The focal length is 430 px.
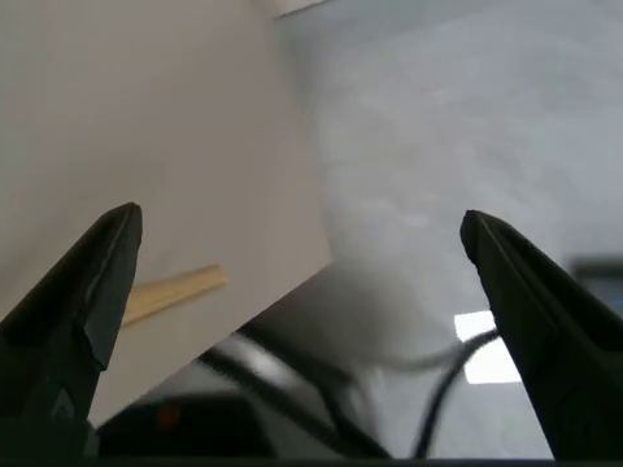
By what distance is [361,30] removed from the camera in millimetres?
709

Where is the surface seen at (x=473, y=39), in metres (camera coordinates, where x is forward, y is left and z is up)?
(0.680, -0.249, 0.302)

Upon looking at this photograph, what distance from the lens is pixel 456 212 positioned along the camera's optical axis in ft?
2.322

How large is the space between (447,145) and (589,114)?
201 mm

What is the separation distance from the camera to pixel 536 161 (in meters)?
0.684

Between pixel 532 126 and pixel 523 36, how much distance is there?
0.443ft

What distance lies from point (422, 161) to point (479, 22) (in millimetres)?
225

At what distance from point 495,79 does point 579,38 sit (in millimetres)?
123

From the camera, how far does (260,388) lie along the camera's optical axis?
1.822ft

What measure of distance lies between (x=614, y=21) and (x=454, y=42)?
213mm

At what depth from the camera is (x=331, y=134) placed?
726 millimetres

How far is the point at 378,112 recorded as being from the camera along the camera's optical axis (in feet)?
2.336

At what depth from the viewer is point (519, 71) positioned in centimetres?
67.2

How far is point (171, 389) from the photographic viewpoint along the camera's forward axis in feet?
1.911

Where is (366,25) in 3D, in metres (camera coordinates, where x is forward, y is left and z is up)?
(0.708, -0.090, 0.344)

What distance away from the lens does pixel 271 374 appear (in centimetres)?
56.4

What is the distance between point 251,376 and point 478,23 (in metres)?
0.626

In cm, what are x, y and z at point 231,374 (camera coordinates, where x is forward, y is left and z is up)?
(55.7, 10.6, -18.7)
